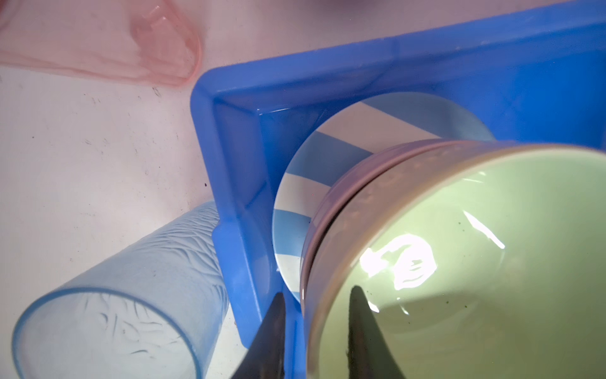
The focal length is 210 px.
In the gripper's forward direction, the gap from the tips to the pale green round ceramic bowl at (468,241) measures 0.04 m.
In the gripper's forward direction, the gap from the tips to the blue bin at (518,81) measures 0.16 m.
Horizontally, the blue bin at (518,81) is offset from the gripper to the right.
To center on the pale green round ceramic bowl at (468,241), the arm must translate right.
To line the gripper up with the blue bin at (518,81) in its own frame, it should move 0.20 m right and 0.08 m up.
